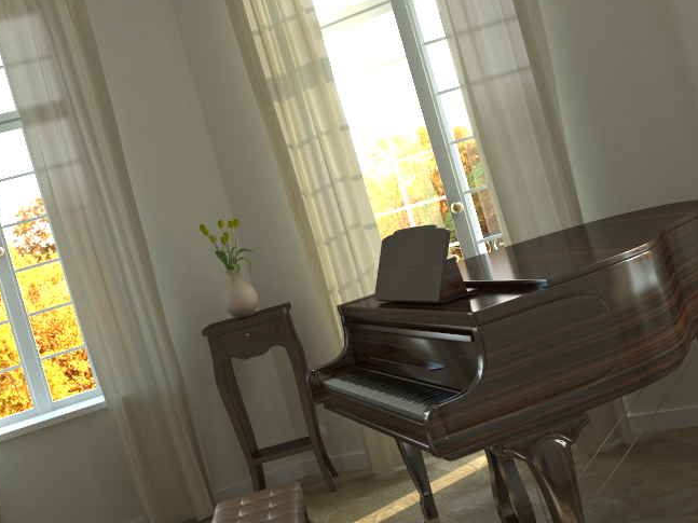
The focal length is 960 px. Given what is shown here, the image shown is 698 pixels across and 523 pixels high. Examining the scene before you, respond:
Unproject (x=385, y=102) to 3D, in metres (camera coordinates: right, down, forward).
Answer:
(0.22, -0.97, 5.83)

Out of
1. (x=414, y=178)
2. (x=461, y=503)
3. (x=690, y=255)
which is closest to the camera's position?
(x=690, y=255)

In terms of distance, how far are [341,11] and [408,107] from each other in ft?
2.40

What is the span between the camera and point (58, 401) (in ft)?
19.7

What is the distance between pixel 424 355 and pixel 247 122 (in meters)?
2.76

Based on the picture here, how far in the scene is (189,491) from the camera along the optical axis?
5741 mm

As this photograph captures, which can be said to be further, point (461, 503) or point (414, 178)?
point (414, 178)

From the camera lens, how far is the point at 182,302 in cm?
597

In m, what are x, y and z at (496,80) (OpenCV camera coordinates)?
(0.77, -0.95, 5.01)

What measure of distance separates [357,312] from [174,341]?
206 centimetres

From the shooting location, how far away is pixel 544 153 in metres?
4.98

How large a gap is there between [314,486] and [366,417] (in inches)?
86.9

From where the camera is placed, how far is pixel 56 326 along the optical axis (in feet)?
19.8

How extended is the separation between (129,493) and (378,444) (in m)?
1.56

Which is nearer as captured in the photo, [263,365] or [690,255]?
[690,255]

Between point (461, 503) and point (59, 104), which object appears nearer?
point (461, 503)

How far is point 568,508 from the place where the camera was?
3.14 metres

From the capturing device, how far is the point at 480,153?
5.12 m

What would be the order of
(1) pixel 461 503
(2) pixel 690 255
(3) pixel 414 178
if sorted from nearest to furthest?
(2) pixel 690 255, (1) pixel 461 503, (3) pixel 414 178

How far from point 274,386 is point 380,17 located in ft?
7.88

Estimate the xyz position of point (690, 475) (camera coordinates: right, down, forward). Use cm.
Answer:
(154, 96, 441)

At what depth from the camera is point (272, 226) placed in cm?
597

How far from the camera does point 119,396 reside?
570cm
